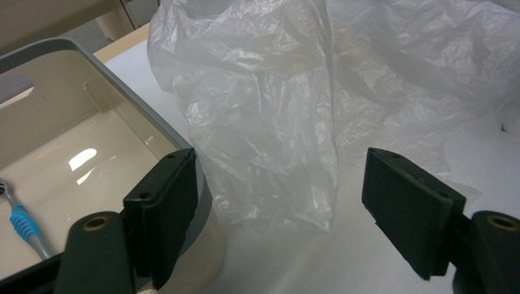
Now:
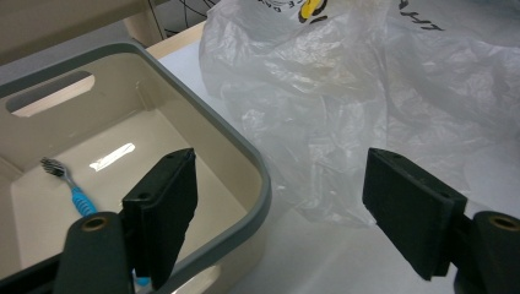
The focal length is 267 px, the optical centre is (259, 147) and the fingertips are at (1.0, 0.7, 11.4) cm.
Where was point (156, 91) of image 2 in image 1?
[106, 90]
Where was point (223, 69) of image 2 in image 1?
[170, 59]
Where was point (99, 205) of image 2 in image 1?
[43, 223]
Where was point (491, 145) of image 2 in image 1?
[471, 119]
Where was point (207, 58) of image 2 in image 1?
[152, 49]
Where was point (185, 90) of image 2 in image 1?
[123, 88]
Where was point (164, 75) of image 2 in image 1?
[103, 72]
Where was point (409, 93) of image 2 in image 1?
[381, 71]
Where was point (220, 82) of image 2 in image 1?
[171, 75]
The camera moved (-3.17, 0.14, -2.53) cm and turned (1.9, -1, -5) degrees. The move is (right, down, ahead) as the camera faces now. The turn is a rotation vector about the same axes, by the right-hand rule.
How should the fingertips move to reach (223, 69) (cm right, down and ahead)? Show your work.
In image 1: (170, 59)
Lens distortion: small
Without the rotation = (170, 59) rotated by (-1.9, 1, 5) degrees = (184, 62)
Parallax in x = 184 − 223 = -39 px
Pixels from centre = 184 − 259 = -75 px
Depth = (focal length × move right − pixels from centre × move ahead) ÷ parallax = (267 × (-3.17) − (-75) × (-2.53)) ÷ (-39) = (-846.39 − 189.75) ÷ (-39) = -1036.14 ÷ (-39) = 26.6 cm
Right of the camera = (x − centre x) × depth ÷ focal length = (223 − 259) × 26.6 ÷ 267 = -3.6 cm
Down from the camera = (y − centre y) × depth ÷ focal length = (69 − 147) × 26.6 ÷ 267 = -7.8 cm
Offset = (right, down, depth) − fingertips = (-3.6, -7.8, 26.6) − (1.0, 0.7, 11.4) = (-4.6, -8.5, 15.2) cm
Is that point where the fingertips would close? no
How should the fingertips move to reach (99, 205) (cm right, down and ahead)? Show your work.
In image 1: (43, 223)
Lens distortion: small
Without the rotation = (43, 223) rotated by (-1.9, 1, 5) degrees = (43, 213)
Parallax in x = 43 − 99 = -56 px
Pixels from centre = 43 − 259 = -216 px
Depth = (focal length × move right − pixels from centre × move ahead) ÷ parallax = (267 × (-3.17) − (-216) × (-2.53)) ÷ (-56) = (-846.39 − 546.48) ÷ (-56) = -1392.87 ÷ (-56) = 24.9 cm
Right of the camera ≈ -15.2 cm
Down from the camera ≈ 5.5 cm
Offset = (right, down, depth) − fingertips = (-15.2, 5.5, 24.9) − (1.0, 0.7, 11.4) = (-16.2, 4.8, 13.5) cm
Is that point where the fingertips would close? no
